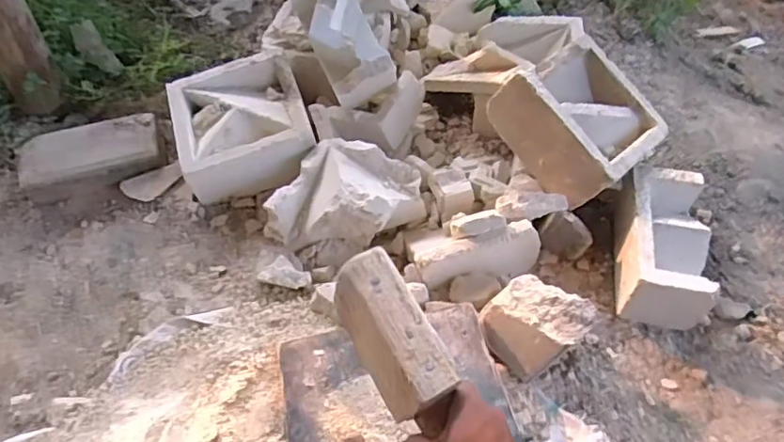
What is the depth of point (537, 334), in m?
0.702
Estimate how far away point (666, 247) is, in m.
0.770
